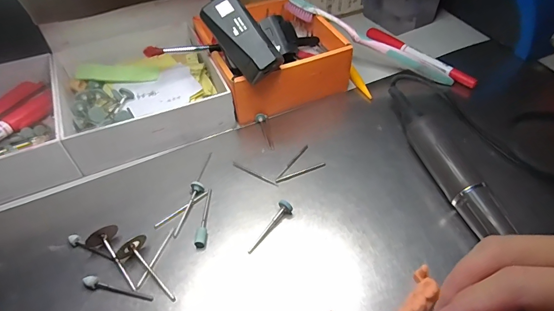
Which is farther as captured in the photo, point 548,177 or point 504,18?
point 504,18

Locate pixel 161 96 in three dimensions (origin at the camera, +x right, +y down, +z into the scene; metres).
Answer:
(-0.104, -0.054, 0.336)

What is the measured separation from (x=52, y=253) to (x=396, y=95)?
0.291 metres

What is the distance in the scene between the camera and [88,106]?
335 millimetres

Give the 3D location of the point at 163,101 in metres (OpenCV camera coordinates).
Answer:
(-0.101, -0.048, 0.331)

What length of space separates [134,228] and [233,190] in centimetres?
7.4

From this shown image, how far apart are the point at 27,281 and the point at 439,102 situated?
13.94 inches

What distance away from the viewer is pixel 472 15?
440mm

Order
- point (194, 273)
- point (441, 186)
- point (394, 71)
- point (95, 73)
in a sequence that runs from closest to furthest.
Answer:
point (194, 273) < point (441, 186) < point (95, 73) < point (394, 71)

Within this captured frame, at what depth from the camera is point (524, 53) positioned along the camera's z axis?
38.3 cm

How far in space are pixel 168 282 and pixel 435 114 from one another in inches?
10.57

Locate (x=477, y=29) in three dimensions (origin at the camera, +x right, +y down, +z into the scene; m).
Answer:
(0.249, -0.156, 0.435)

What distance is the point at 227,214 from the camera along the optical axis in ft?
0.880

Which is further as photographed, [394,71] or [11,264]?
[394,71]

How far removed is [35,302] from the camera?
23.2cm

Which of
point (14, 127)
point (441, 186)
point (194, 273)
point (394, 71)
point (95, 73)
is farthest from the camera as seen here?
point (394, 71)

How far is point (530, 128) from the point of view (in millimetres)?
308

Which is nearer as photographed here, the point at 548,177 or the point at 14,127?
the point at 548,177

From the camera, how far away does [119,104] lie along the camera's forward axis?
0.330 meters

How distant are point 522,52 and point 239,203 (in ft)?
1.153

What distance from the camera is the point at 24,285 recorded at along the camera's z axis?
0.786 ft

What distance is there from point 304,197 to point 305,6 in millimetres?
198

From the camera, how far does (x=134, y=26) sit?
37.6 centimetres
